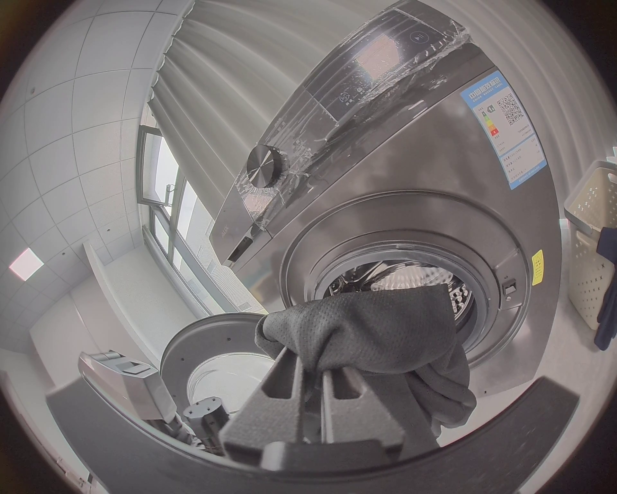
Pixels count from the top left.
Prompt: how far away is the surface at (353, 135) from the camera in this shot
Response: The distance between the lens and the surface at (353, 135) is 5.8 inches.

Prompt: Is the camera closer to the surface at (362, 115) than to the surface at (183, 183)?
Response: yes

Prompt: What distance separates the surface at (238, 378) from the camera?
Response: The camera depth at the surface at (238, 378) is 11.0 inches.

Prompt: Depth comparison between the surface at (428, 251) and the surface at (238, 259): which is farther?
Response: Depth comparison of the surface at (428, 251) and the surface at (238, 259): the farther is the surface at (238, 259).

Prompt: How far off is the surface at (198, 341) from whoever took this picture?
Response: The image puts the surface at (198, 341) at a depth of 11.1 inches.

